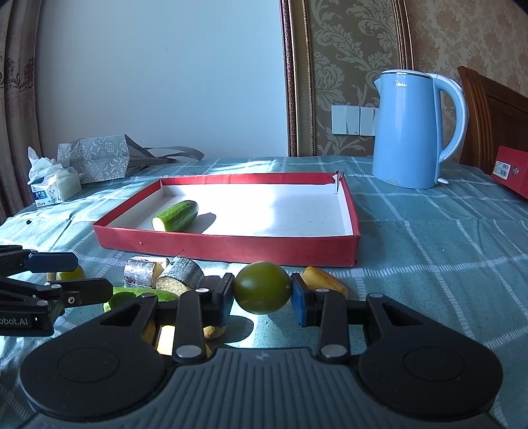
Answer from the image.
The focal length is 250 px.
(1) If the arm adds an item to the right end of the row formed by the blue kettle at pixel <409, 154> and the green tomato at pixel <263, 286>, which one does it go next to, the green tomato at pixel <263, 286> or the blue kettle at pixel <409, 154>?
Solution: The blue kettle.
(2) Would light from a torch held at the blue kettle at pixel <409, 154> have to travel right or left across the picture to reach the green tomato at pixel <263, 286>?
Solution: Left.
